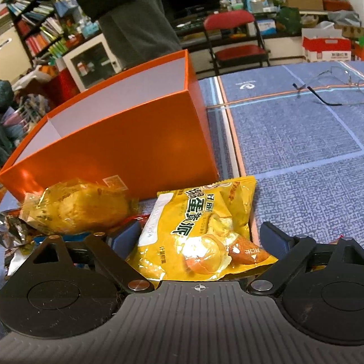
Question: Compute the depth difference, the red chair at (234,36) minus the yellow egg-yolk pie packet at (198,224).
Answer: 100.0 cm

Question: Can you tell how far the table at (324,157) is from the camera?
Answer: 17.7 cm

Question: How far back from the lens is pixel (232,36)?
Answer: 113.0 cm

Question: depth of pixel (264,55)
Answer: 86.7 cm

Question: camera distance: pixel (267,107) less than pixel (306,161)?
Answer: no

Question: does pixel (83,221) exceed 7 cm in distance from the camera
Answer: yes

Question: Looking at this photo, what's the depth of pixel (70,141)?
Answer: 16.3 cm

